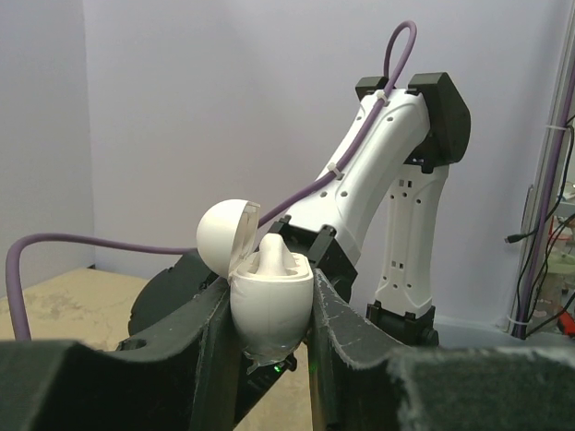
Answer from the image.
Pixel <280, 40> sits 757 mm from the camera.
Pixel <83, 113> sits 891 mm from the camera.
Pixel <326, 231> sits 288 mm from the camera.
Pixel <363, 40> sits 713 mm from the camera.
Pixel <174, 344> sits 73 mm from the camera.
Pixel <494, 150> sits 689 mm from the camera.
